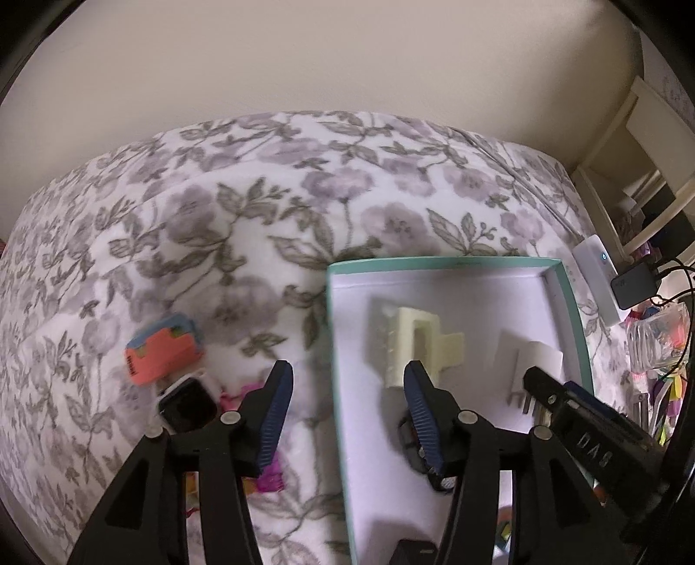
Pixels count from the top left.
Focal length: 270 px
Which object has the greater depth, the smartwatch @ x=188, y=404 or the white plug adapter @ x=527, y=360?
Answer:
The white plug adapter is deeper.
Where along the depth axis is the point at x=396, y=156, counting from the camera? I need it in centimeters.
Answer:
27.3 centimeters, roughly.
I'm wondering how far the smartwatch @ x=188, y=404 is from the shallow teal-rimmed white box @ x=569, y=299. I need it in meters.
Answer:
0.324 meters
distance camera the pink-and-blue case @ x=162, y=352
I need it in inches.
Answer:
I'd estimate 6.4 inches.
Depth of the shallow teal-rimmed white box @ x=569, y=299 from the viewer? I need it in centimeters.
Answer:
Roughly 19.4 centimeters.
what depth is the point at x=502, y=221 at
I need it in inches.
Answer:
Depth: 9.9 inches.
